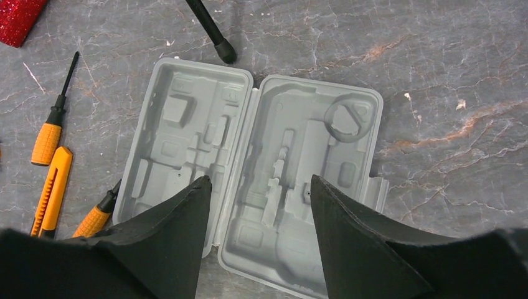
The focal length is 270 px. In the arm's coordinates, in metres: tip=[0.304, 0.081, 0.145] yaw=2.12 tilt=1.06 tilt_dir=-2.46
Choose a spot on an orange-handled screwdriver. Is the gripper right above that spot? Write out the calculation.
Orange-handled screwdriver: pixel (48, 137)
Where the gripper would land: (290, 187)
Error right in the picture ~ -0.312 m
Error up in the picture ~ 0.067 m
Picture right, in the arm's axes = (cos(yaw), sin(yaw)) = (cos(2.12), sin(2.12)) = (-0.522, 0.853)
Picture up, in the arm's axes = (-sin(yaw), cos(yaw)) = (-0.853, -0.522)
Move = error right * picture right + error up * picture up = -0.312 * (-0.522, 0.853) + 0.067 * (-0.853, -0.522) = (0.106, -0.301) m
New position = tip + move = (0.304, 0.081) + (0.106, -0.301) = (0.410, -0.220) m
Length of the move = sqrt(0.106**2 + (-0.301)**2) = 0.319 m
Lined up (within 0.02 m)? 0.319 >= 0.02, so no
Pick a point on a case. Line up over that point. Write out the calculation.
Case: pixel (270, 135)
Where the gripper would land: (290, 187)
Error right in the picture ~ -0.021 m
Error up in the picture ~ 0.055 m
Picture right, in the arm's axes = (cos(yaw), sin(yaw)) = (cos(2.12), sin(2.12)) = (-0.522, 0.853)
Picture up, in the arm's axes = (-sin(yaw), cos(yaw)) = (-0.853, -0.522)
Move = error right * picture right + error up * picture up = -0.021 * (-0.522, 0.853) + 0.055 * (-0.853, -0.522) = (-0.036, -0.047) m
New position = tip + move = (0.304, 0.081) + (-0.036, -0.047) = (0.268, 0.034) m
Length of the move = sqrt((-0.036)**2 + (-0.047)**2) = 0.059 m
Lined up to begin with (within 0.02 m)? 0.059 >= 0.02, so no
